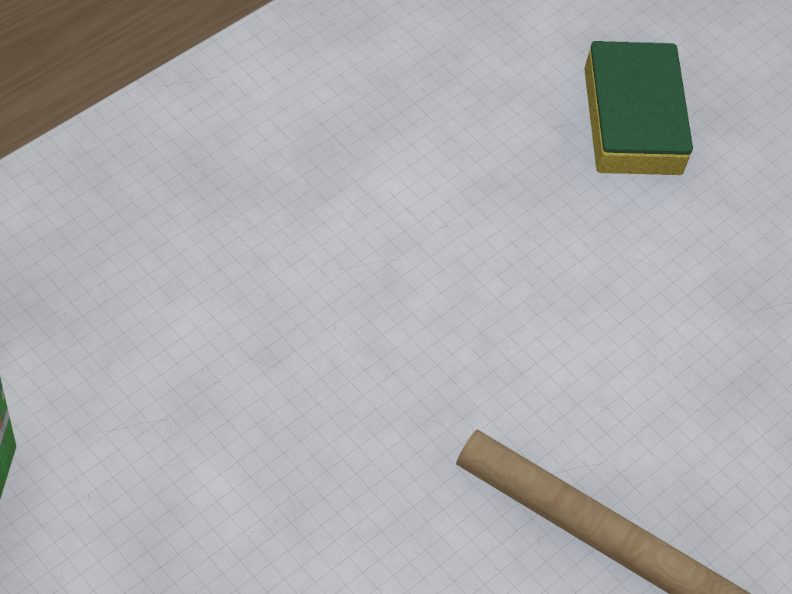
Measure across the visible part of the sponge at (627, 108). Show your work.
Real size ≈ 6.6 cm
Opposite edges: (589, 113), (685, 102)
Apparent size = √((685 − 589)² + (113 − 102)²) = 97 px
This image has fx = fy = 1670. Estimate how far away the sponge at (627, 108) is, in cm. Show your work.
Depth = focal length × real size ÷ apparent size = 1670 × 6.6 ÷ 97 = 113.6 cm
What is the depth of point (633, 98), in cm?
115.0
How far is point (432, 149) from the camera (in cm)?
115.0
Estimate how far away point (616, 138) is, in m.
1.130
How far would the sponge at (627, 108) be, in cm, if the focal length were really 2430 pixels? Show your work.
Depth = focal length × real size ÷ apparent size = 2430 × 6.6 ÷ 97 = 165.3 cm
